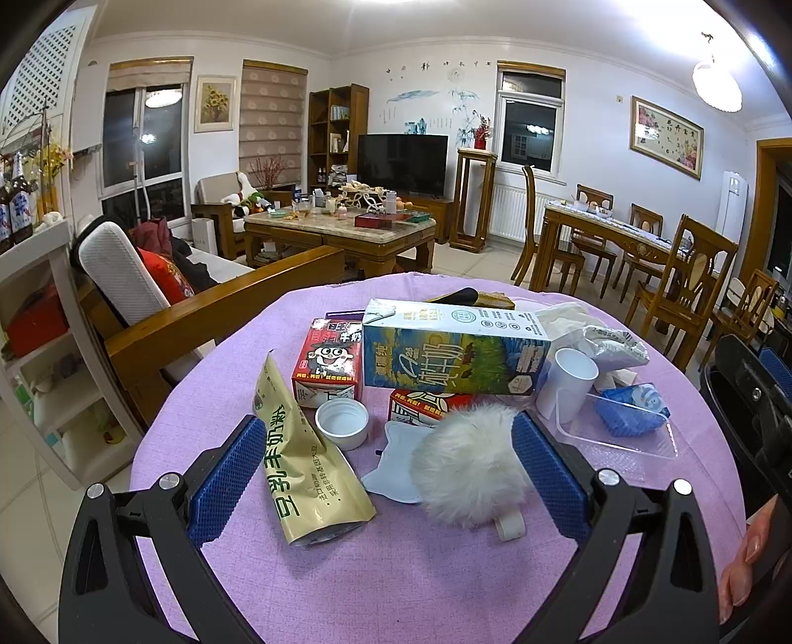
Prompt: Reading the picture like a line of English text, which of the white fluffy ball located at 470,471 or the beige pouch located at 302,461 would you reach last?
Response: The white fluffy ball

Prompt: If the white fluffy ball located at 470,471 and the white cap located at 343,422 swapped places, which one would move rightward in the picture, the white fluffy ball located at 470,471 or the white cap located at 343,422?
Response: The white cap

